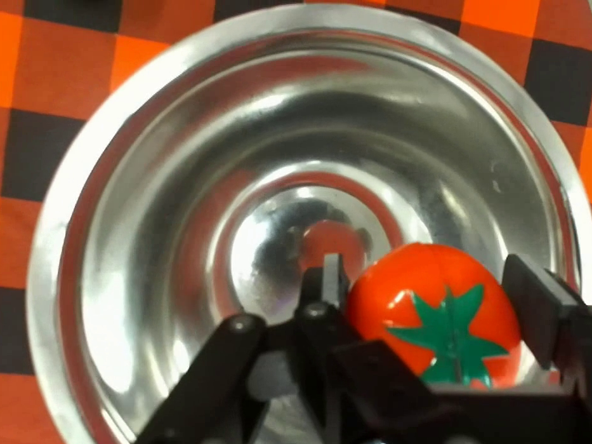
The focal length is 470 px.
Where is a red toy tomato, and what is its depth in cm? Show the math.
Location: (432, 273)
Endpoints: (372, 265), (516, 367)
Apparent span = √((516 − 372)² + (367 − 265)²) = 176 px
Physical span ≈ 5.4 cm
Depth = focal length × physical span / apparent span = 470 × 5.4 / 176 = 14.4 cm
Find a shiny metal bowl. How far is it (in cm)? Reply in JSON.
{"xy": [51, 241], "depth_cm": 14.7}
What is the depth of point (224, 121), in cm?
18.7
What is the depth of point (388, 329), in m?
0.139
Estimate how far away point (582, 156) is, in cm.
25.2
